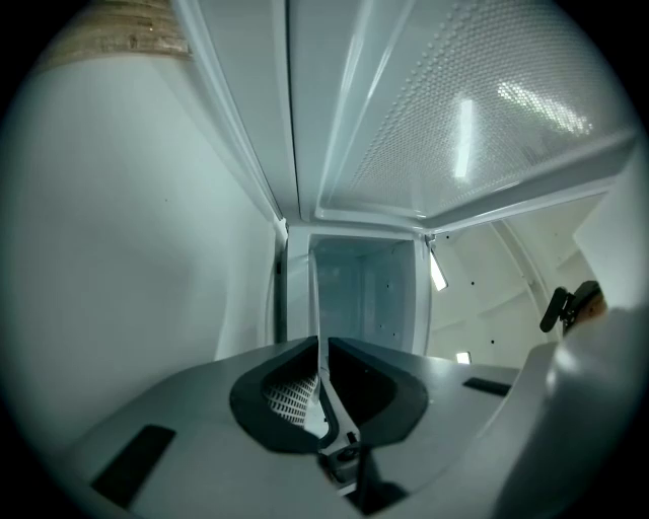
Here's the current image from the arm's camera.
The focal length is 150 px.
The estimated depth of the point at x=189, y=300 from the camera is 48 millimeters.
A straight line from the point at x=446, y=248 to the point at x=301, y=290 would be 3585 millimeters long.
The vector from the point at x=437, y=244 to the point at x=207, y=169 has a length of 3842 millimeters.
Of the pair the point at x=301, y=290 and the point at x=207, y=169, the one farther out is the point at x=301, y=290.
The point at x=402, y=170 appears at a camera distance of 92 millimeters.
